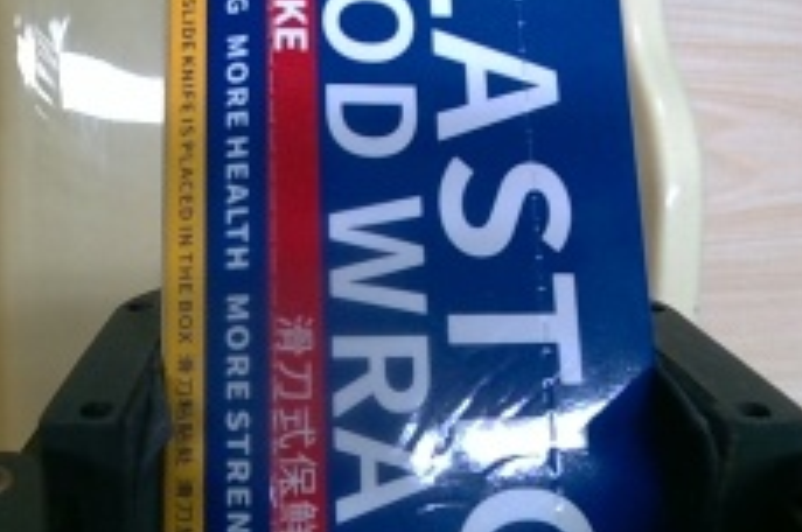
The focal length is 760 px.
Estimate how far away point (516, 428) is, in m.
0.083
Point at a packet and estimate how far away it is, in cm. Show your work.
Pixel: (411, 512)
Opposite edges: (166, 293), (646, 293)
Apparent size = 646 − 166 = 480 px
True size ≈ 5.5 cm
Distance = focal length × true size ÷ apparent size = 760 × 5.5 ÷ 480 = 8.7 cm
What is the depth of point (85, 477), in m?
0.072
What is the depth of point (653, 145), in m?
0.139
